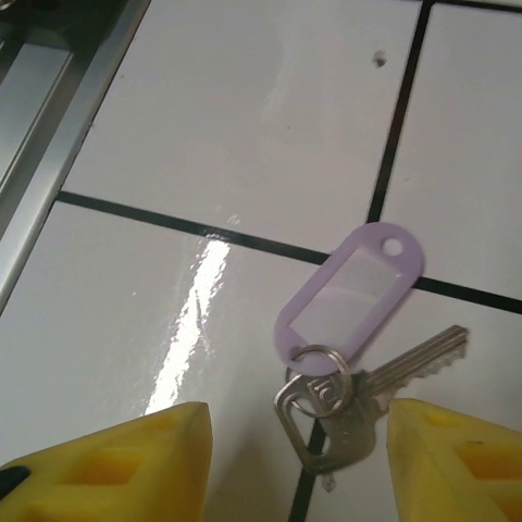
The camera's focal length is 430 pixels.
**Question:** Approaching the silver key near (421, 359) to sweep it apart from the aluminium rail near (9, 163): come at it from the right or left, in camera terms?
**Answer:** Left.

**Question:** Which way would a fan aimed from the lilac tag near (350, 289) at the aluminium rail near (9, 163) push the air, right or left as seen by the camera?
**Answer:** Left.

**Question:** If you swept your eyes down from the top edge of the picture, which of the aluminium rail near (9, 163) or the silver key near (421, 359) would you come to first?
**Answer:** The aluminium rail.

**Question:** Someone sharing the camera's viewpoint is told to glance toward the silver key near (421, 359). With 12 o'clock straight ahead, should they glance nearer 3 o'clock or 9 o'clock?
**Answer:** 3 o'clock.

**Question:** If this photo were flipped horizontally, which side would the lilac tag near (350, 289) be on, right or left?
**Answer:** Left.

